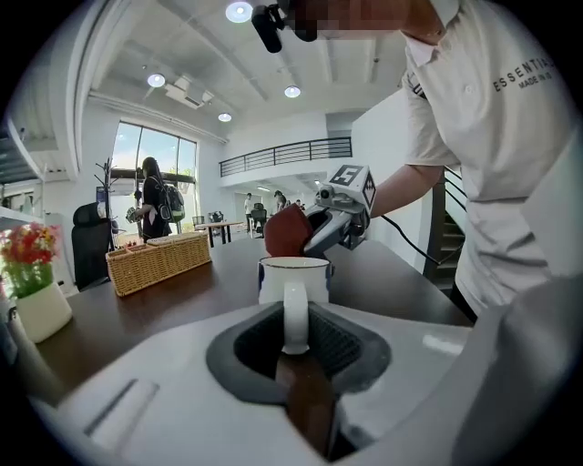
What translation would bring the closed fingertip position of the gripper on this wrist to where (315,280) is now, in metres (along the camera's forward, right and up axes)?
(0.002, 0.012, 0.013)

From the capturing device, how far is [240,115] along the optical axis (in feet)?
15.993

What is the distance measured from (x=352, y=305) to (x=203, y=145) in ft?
23.655

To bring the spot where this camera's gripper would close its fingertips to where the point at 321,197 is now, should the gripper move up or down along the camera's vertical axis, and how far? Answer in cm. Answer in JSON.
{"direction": "up", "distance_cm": 11.8}

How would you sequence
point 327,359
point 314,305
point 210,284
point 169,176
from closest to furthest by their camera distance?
point 327,359
point 314,305
point 210,284
point 169,176

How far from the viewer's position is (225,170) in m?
5.752

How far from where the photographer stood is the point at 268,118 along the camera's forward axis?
15.317 ft

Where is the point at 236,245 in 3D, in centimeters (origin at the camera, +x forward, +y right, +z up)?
(68.1, -29.0, -6.3)

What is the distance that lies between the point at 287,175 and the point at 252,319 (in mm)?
5497

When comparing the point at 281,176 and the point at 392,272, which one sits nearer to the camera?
the point at 392,272

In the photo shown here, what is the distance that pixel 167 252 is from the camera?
294 mm

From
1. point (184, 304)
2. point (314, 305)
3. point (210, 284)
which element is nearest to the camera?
point (314, 305)

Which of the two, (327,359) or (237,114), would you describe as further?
(237,114)

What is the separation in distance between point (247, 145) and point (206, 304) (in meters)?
6.634

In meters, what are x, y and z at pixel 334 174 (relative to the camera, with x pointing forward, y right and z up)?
(0.243, 0.081, 0.112)

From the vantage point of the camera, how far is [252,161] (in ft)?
17.490

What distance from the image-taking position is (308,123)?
439.5cm

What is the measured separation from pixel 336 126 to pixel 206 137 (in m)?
5.492

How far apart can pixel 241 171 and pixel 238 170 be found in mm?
220

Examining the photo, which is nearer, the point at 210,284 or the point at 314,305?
the point at 314,305

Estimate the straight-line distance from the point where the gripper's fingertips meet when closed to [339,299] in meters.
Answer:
0.140

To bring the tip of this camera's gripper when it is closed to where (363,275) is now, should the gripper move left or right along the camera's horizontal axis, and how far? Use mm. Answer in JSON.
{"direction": "right", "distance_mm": 156}

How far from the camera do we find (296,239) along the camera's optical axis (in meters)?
0.193

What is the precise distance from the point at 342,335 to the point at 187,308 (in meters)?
0.262

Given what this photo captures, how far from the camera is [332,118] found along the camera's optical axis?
4167 mm

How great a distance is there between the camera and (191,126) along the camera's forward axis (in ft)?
12.642

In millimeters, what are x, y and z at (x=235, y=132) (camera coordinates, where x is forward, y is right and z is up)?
(5174, -2587, 4609)
